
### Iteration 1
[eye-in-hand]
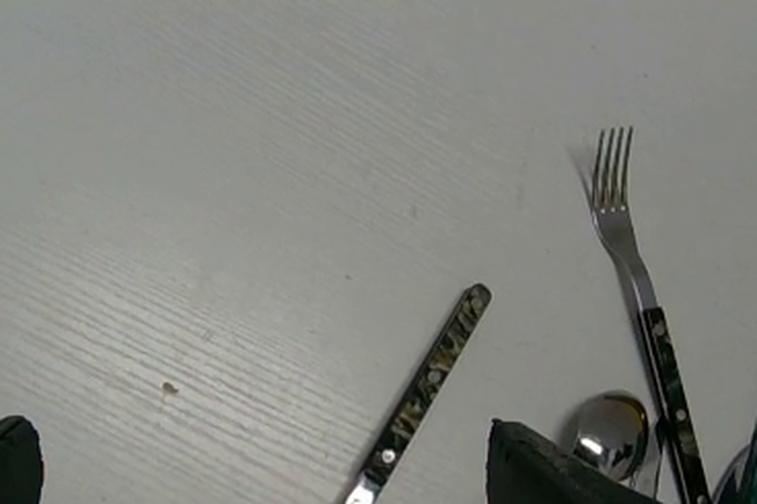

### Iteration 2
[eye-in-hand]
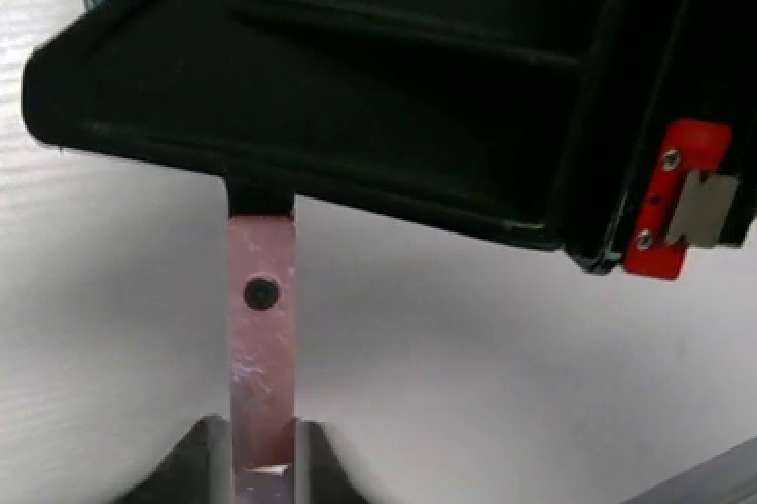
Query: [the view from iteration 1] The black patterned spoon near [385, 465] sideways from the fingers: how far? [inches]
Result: 1.9 right
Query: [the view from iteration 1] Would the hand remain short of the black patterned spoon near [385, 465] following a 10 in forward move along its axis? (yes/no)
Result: no
